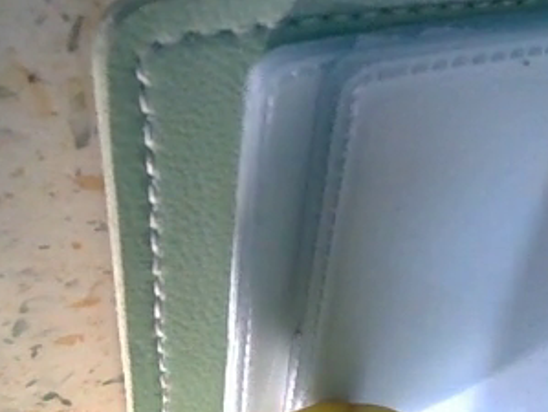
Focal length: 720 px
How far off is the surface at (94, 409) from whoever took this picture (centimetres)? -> 8.4 centimetres, roughly.
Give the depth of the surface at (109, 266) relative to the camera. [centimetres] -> 7.3 centimetres.
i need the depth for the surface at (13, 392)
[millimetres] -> Somewhere near 77 millimetres.
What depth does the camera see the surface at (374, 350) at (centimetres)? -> Roughly 8.2 centimetres.
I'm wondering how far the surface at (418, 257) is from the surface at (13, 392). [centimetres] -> ~4.5 centimetres
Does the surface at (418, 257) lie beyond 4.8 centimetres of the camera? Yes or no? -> Yes.
